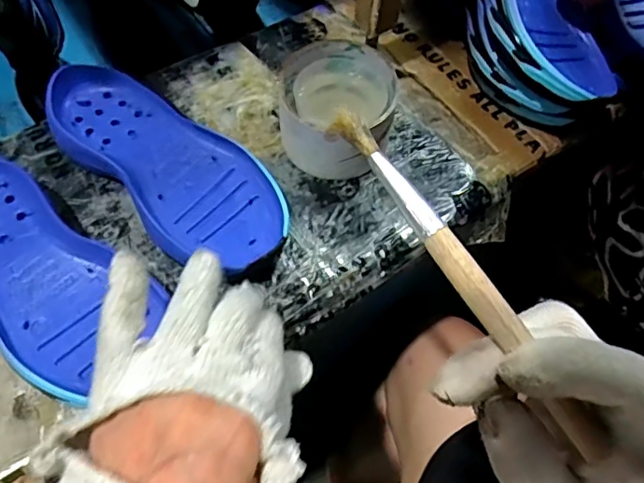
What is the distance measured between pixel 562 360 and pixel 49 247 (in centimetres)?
29.6

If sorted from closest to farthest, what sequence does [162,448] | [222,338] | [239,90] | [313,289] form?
[162,448] < [222,338] < [313,289] < [239,90]

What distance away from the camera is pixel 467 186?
1.309ft

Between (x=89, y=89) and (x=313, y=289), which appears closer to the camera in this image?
(x=313, y=289)

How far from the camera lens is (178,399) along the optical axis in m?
0.235

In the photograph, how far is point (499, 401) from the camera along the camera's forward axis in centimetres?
18.9

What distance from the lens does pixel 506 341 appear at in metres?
0.192

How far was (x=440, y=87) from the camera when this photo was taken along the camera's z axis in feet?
1.472

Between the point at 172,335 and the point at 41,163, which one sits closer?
the point at 172,335

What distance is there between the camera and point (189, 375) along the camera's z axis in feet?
0.799

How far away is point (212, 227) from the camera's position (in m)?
0.352

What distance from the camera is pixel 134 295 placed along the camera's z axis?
0.857ft

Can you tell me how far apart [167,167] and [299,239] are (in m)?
0.102

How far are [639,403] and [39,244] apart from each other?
32.3 cm

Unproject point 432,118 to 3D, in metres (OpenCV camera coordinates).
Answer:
(0.088, -0.098, 0.439)

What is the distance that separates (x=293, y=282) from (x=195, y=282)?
0.091 meters

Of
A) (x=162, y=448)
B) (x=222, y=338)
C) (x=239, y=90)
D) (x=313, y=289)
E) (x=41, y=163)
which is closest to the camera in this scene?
(x=162, y=448)

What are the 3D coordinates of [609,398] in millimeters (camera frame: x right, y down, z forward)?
(90, 49, 173)

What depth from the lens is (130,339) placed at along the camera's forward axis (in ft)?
0.814

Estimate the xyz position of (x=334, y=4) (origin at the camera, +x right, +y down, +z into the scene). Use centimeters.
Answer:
(1.1, -20.6, 47.7)

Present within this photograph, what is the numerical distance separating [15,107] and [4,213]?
0.616 ft

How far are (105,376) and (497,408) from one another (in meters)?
0.165

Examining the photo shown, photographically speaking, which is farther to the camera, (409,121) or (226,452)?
(409,121)
